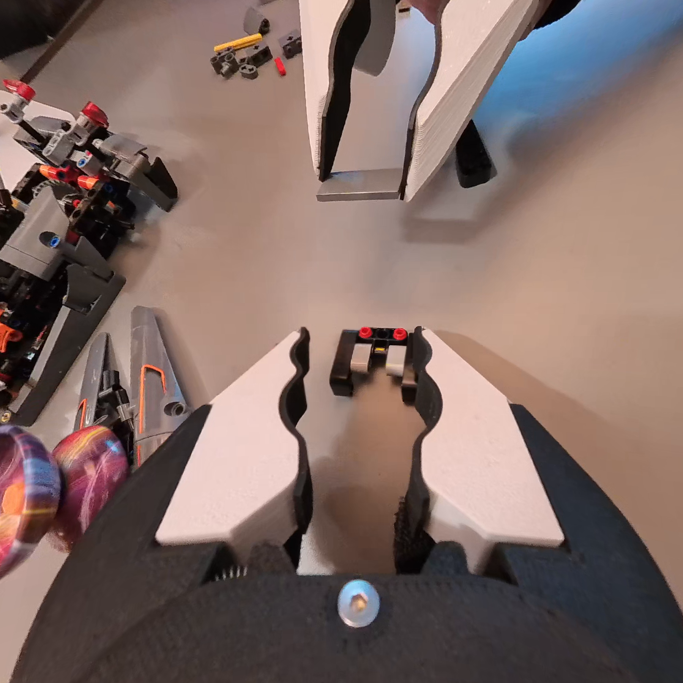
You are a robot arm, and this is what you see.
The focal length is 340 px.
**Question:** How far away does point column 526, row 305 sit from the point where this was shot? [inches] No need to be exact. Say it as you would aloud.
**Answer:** six inches

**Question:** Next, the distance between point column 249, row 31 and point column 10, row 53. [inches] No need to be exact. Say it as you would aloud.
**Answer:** eleven inches

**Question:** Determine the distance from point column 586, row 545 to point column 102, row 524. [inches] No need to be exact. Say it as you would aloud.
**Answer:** three inches

